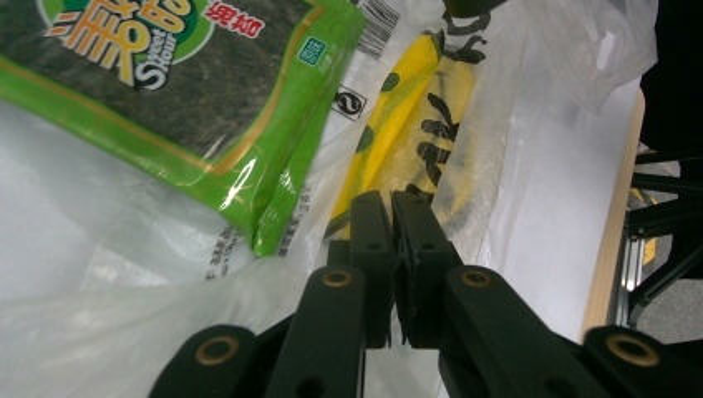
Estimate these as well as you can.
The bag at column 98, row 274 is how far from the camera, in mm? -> approximately 114 mm
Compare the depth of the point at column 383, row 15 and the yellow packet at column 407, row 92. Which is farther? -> the point at column 383, row 15
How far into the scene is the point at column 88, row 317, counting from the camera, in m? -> approximately 0.109 m
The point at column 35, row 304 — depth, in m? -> approximately 0.106 m
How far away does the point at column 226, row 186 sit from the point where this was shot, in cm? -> approximately 11.9 cm
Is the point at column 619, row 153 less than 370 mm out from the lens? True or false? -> true
